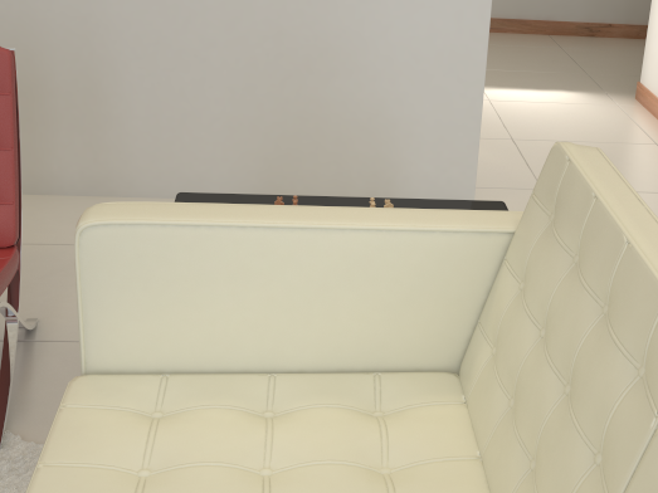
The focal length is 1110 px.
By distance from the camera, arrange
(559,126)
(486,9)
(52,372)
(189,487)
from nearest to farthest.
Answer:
1. (189,487)
2. (52,372)
3. (486,9)
4. (559,126)

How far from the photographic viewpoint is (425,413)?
6.52 feet

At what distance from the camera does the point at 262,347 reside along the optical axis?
82.9 inches

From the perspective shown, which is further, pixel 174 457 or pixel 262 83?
pixel 262 83

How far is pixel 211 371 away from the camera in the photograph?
2122mm

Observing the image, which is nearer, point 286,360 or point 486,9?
point 286,360

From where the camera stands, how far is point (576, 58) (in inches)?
270

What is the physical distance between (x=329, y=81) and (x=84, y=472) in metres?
2.51

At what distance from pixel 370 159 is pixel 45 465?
256cm

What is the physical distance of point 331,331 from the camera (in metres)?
2.10

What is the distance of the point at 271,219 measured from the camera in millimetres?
2028

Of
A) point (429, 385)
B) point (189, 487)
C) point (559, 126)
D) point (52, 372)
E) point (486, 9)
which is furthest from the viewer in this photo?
point (559, 126)

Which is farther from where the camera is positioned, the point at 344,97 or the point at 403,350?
the point at 344,97

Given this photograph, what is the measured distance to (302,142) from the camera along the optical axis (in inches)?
165

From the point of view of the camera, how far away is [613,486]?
52.7 inches

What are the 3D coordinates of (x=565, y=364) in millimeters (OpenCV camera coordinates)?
(347, 173, 1614)

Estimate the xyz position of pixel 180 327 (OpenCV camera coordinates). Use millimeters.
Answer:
(-272, 150, 2086)

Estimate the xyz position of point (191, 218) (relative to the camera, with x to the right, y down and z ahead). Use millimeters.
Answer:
(-244, -51, 2020)

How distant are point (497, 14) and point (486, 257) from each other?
18.7 feet

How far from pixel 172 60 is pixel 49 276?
37.6 inches

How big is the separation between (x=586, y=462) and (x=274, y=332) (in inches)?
31.1

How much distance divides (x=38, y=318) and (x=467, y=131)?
1.74 meters

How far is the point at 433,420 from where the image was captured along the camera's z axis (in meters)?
1.96
